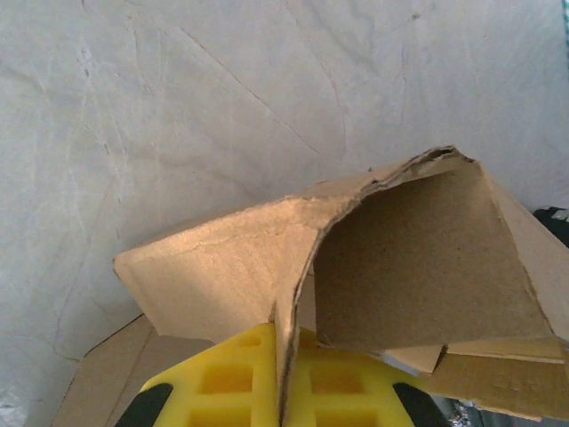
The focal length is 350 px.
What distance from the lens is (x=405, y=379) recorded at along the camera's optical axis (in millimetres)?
65

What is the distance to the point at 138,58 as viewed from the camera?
0.155 metres

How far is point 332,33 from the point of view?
203mm

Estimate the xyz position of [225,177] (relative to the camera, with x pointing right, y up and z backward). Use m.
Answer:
(-0.029, 0.020, -0.187)

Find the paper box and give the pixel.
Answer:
[222,268]

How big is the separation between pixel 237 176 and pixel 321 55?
0.087 meters

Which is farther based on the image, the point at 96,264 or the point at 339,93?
the point at 339,93

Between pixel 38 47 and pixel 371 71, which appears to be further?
pixel 371 71

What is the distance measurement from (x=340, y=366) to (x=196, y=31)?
0.524ft

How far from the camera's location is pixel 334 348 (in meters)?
0.077

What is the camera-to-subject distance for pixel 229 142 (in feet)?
0.606

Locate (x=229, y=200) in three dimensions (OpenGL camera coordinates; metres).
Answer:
(-0.027, 0.008, -0.191)

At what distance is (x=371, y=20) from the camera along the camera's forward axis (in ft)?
0.706

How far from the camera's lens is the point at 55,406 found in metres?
0.167

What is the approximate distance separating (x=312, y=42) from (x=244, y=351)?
0.178 m

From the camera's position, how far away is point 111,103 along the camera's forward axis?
6.03 inches

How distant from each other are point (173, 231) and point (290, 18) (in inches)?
5.12
